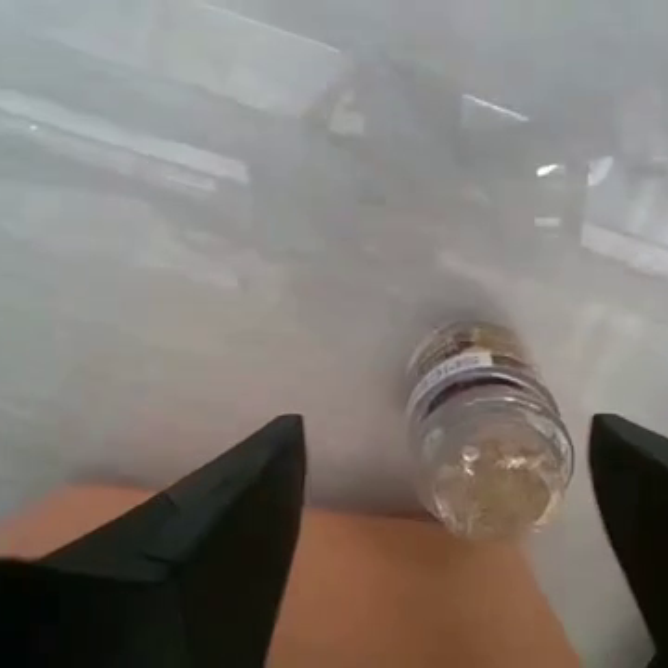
Operator: Tool tip moves 1 cm along its heading. Still short of the labelled jar afterwards? Reply YES or NO.
Robot: YES
Operator: Side offset from my fingertips to the labelled jar in centimetres? Digits only. Count left as positive.
Robot: -1.1
